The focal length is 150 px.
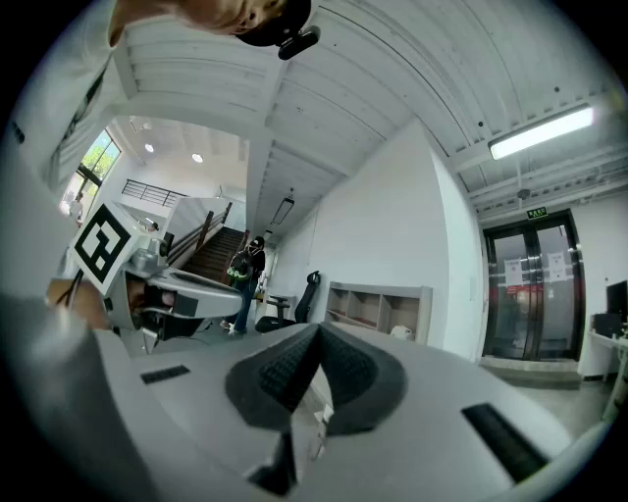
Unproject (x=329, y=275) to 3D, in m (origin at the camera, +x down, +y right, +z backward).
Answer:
(0.295, 0.129, -1.677)

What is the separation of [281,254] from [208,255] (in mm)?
2314

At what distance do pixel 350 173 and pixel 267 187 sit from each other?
166.6 centimetres

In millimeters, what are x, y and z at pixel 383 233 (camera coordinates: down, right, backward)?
(-123, 518, -1119)

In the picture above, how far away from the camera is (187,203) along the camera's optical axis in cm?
280.7

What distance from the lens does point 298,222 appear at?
3.704m

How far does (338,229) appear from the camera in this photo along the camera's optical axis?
5.893 feet

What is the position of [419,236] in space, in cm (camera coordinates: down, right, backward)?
(-7.9, 63.6, -82.3)

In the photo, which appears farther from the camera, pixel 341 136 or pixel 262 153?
pixel 262 153

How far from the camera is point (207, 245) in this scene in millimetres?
4314

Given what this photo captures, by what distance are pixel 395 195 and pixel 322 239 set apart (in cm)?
122.0

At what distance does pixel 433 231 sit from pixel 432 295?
36.9 centimetres

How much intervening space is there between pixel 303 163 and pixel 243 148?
154.3 centimetres

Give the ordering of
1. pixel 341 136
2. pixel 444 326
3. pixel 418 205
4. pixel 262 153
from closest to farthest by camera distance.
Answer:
1. pixel 444 326
2. pixel 418 205
3. pixel 341 136
4. pixel 262 153

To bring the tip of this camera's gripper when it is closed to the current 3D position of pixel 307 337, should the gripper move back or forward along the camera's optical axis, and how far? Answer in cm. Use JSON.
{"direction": "back", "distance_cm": 2.0}

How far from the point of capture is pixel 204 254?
393.0cm

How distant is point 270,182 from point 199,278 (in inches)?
108.86

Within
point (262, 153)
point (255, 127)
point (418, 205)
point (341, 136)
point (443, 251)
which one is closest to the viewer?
point (443, 251)

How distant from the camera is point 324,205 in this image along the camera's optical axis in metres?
2.445

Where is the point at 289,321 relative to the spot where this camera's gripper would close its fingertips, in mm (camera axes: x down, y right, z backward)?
(829, -336, -1591)

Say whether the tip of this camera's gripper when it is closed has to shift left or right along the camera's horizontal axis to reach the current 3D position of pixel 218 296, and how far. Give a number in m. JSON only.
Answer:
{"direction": "left", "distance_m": 0.097}

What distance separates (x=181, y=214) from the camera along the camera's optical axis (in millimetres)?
2655

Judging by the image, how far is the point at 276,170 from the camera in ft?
7.160

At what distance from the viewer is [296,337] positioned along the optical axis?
0.261 feet

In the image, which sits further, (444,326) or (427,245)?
(427,245)

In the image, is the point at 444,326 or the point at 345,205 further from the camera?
the point at 345,205

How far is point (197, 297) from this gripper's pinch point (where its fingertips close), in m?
0.111
